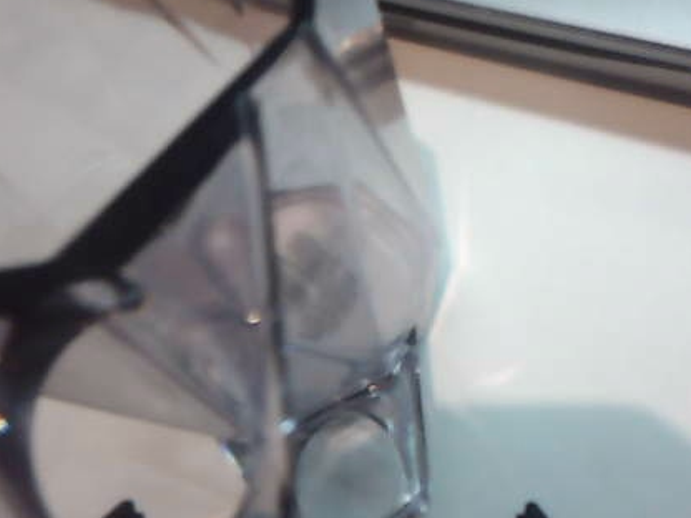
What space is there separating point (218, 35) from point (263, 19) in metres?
0.014

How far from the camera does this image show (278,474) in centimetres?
16.0

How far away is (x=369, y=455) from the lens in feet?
0.513

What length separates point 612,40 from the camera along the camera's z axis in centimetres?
15.7

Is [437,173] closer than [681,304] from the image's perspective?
No

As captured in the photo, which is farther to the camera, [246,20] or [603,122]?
[246,20]

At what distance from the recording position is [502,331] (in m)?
0.158

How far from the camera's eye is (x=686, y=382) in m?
0.144

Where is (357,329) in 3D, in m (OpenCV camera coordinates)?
(0.003, 0.015, 0.166)

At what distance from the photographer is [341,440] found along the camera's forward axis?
159 mm

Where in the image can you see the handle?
[15,414]

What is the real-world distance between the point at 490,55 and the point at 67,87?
12.1 cm

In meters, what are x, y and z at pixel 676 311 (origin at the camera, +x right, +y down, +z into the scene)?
(0.067, 0.011, 0.149)

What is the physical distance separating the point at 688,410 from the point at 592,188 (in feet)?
0.169

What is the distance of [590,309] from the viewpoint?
15.4 centimetres

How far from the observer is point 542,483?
0.144m

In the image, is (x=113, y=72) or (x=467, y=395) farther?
(x=113, y=72)

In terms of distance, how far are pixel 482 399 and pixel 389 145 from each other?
6.6cm
